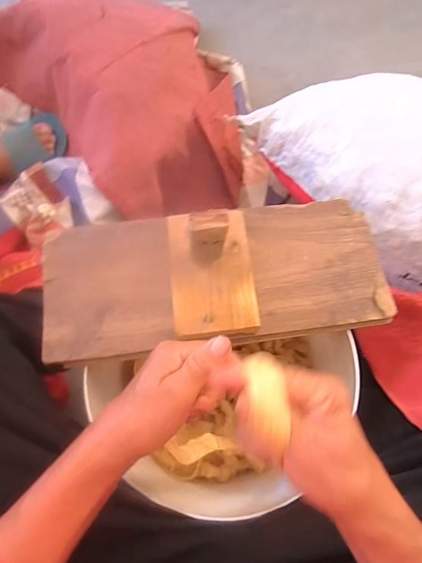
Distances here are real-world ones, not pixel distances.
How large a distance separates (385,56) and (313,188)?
58.0cm

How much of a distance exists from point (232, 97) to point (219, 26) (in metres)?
0.338

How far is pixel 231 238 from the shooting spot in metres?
0.427

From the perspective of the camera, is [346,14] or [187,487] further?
[346,14]

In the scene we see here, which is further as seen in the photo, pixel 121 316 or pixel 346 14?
pixel 346 14

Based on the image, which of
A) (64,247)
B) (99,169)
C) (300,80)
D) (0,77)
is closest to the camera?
(64,247)

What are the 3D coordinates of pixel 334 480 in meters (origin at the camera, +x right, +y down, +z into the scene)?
(0.074, 0.119, 0.223)

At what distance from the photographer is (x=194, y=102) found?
69.9 centimetres

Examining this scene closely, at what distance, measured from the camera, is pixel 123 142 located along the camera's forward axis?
0.635 m

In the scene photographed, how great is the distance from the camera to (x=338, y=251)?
0.446 meters

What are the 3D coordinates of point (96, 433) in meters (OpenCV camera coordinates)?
(-0.081, 0.107, 0.264)

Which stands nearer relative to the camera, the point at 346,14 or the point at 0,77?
the point at 0,77

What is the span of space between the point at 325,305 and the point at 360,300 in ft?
0.133

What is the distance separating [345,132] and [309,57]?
1.620 ft

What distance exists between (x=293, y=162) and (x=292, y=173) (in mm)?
20

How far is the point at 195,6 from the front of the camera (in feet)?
3.337

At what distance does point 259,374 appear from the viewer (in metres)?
0.235

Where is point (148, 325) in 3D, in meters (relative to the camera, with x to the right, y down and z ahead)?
(-0.068, 0.048, 0.408)

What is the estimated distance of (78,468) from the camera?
0.255 meters

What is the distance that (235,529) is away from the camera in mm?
346

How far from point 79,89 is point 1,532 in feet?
2.193

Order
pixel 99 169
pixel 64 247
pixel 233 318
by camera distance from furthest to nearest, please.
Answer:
pixel 99 169
pixel 64 247
pixel 233 318

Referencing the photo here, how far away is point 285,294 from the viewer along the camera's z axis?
0.430m
